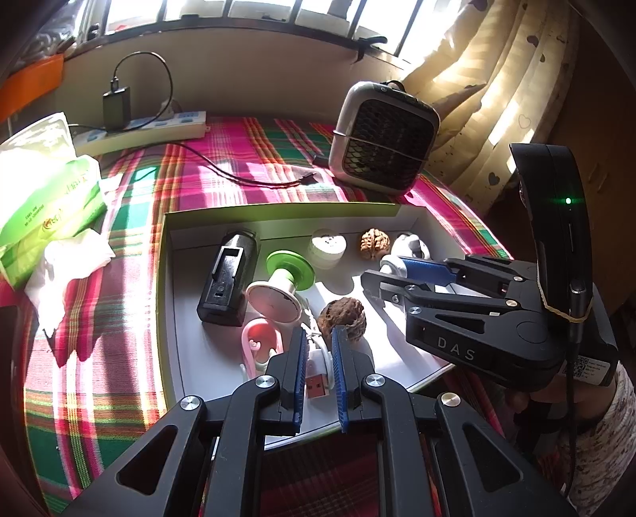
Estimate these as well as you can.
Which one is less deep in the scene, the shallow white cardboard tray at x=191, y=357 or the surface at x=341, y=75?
the shallow white cardboard tray at x=191, y=357
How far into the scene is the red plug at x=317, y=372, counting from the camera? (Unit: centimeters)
12.0 centimeters
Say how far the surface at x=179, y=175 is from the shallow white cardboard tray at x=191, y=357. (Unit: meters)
0.201 meters
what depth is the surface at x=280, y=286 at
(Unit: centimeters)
12.8 centimeters
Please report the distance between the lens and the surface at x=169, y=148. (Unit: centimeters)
25.8 centimeters
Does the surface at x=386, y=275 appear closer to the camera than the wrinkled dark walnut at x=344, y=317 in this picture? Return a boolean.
false
